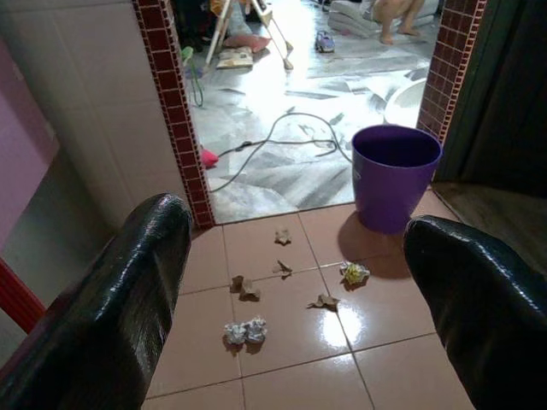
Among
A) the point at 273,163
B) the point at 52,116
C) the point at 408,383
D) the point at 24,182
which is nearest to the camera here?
the point at 24,182

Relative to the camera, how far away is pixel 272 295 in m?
0.999

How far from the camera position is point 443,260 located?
0.275ft

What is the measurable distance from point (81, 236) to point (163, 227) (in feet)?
3.124

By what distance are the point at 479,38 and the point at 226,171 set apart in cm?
98.5

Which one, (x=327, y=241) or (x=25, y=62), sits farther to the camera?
(x=327, y=241)

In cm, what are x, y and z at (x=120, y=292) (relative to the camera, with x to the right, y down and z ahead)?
(-2.7, 1.5, 6.0)

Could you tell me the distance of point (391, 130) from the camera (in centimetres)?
112.0

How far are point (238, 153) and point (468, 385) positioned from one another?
149.4cm

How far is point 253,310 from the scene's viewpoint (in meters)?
0.964

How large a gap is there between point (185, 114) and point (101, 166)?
0.986 ft

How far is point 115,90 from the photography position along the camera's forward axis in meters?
0.923

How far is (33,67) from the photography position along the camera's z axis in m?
0.859

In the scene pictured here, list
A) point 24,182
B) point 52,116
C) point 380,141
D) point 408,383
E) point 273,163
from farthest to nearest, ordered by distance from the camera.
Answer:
point 273,163
point 380,141
point 52,116
point 408,383
point 24,182

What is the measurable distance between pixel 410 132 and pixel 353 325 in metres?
0.624

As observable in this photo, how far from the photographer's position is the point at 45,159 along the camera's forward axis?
0.788m

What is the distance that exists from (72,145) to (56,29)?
0.297 m

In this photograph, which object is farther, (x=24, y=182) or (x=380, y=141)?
(x=380, y=141)

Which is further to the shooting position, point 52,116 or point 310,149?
point 310,149

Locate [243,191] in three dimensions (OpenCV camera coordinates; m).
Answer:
(-0.116, -0.047, 1.342)

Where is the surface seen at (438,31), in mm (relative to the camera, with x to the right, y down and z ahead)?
(550, -573, 1136)

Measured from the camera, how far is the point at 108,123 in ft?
3.169

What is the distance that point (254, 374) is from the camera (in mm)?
840
